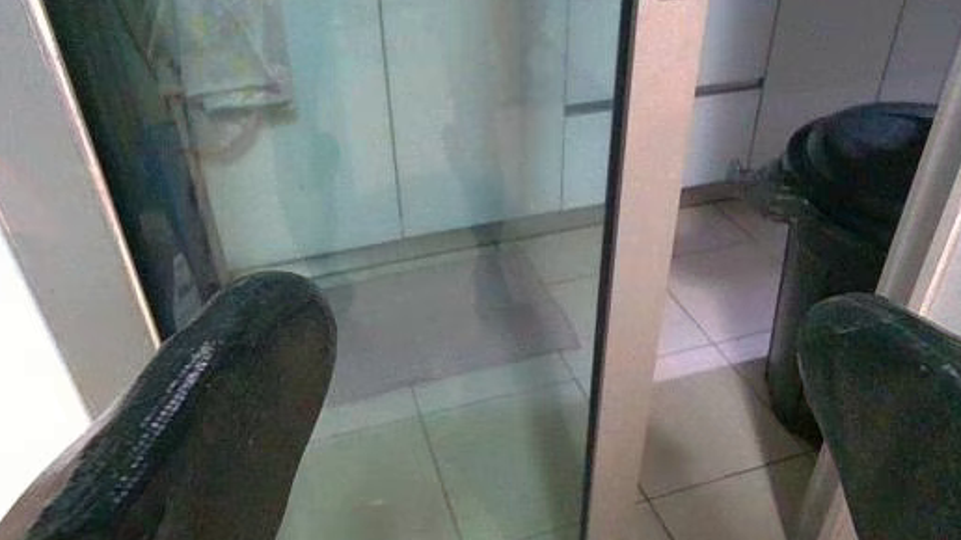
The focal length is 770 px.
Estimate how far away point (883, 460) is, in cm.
8.4
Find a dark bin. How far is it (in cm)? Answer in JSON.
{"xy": [842, 177], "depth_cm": 97.7}
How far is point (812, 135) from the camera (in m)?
1.083
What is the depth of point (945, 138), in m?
0.689
